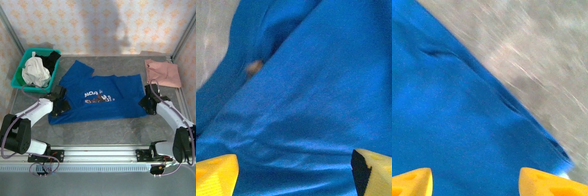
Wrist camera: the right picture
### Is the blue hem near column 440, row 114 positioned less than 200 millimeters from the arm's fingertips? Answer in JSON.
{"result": true}

